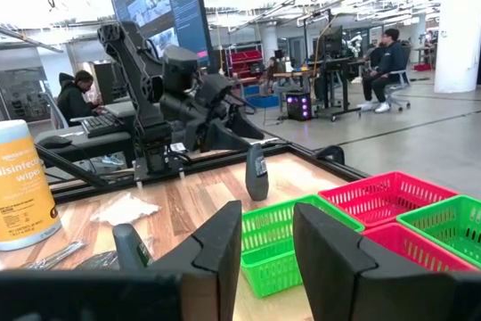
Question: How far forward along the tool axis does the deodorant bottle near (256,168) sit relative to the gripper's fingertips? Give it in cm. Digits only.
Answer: 39.2

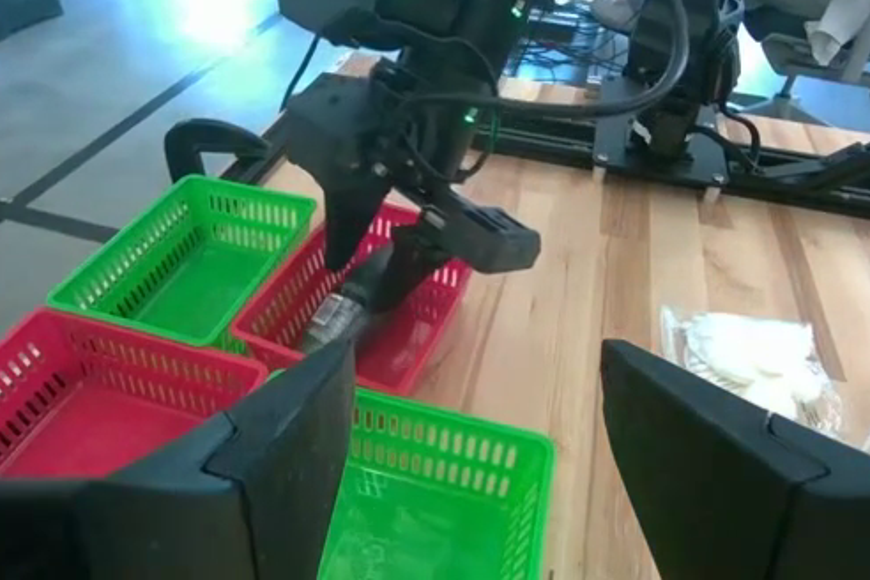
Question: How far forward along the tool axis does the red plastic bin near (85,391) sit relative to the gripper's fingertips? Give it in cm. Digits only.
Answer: 20.9

